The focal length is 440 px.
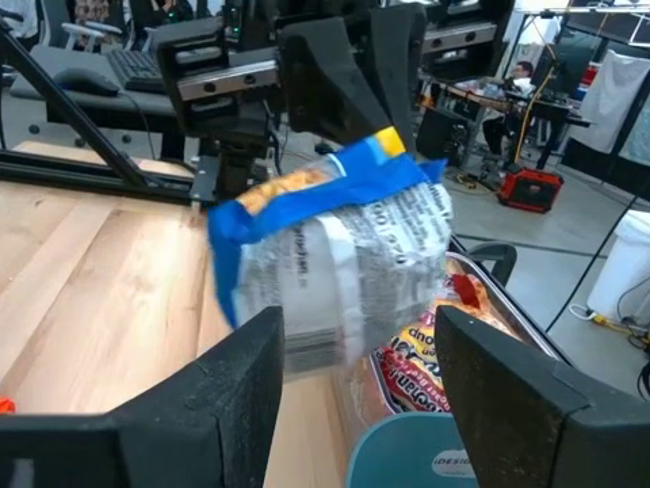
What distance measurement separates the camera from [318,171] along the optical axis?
0.16 metres

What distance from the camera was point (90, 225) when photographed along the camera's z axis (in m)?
0.56

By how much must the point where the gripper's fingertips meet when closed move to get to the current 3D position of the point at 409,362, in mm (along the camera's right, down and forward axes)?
(49, 64, 198)

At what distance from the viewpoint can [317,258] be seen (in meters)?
0.14

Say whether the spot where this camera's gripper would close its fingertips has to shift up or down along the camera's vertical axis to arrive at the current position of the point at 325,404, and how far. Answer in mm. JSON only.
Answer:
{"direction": "down", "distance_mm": 122}

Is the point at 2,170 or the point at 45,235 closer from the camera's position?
the point at 45,235

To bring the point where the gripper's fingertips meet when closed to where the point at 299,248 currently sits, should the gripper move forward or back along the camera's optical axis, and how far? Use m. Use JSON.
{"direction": "forward", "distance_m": 0.036}

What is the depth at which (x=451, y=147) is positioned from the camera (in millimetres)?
4419

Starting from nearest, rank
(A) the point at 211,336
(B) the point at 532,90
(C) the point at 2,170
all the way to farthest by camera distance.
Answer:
1. (A) the point at 211,336
2. (C) the point at 2,170
3. (B) the point at 532,90

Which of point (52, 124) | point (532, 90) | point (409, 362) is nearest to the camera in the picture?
point (409, 362)

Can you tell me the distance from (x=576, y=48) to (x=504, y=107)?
0.84 m

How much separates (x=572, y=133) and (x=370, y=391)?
479.4 centimetres

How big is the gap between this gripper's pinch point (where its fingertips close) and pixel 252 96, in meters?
0.16

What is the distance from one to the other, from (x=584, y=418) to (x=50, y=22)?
369.1 cm

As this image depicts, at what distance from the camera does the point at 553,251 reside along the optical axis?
318.9 cm

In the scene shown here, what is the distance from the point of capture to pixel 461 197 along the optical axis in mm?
3792

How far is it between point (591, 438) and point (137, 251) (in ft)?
1.79

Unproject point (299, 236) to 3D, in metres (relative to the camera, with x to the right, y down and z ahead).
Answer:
(-0.008, -0.002, 0.146)

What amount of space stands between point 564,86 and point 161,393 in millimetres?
4595

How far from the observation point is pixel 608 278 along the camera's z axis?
7.938 feet

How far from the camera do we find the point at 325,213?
0.15 m

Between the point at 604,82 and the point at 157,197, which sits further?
the point at 604,82

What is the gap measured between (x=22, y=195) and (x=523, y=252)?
3034 mm

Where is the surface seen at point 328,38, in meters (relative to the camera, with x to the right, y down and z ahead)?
(0.002, -0.094, 0.200)

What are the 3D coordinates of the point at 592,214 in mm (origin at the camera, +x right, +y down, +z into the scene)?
(2594, -282, 4227)

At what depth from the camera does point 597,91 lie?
160.66 inches
